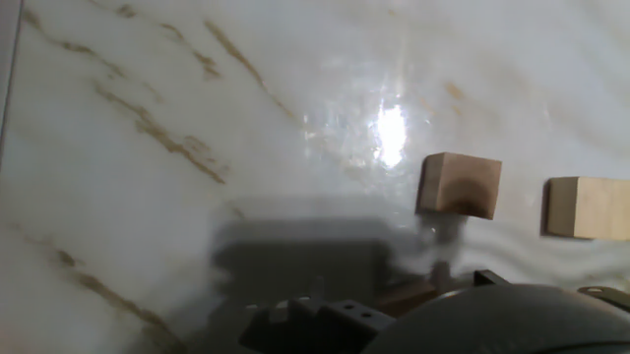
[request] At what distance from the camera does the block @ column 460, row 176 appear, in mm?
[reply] Approximately 220 millimeters.
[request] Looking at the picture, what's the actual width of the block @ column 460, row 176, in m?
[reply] Approximately 0.039 meters.
